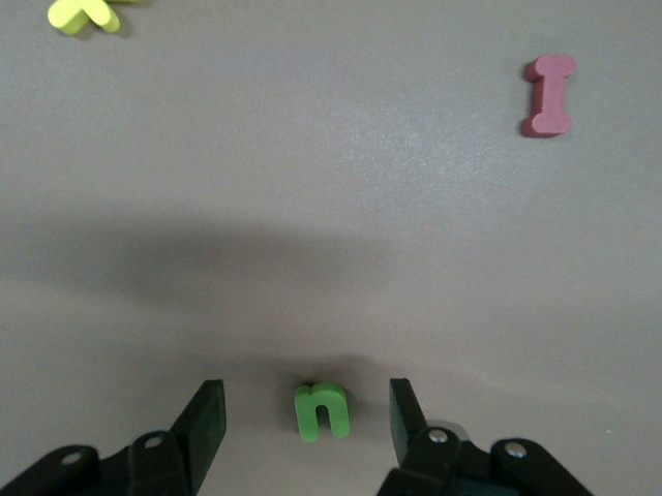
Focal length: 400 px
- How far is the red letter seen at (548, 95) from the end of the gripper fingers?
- 0.159 meters
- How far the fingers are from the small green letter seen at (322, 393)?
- 0.015 meters
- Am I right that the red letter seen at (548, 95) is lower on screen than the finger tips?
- no
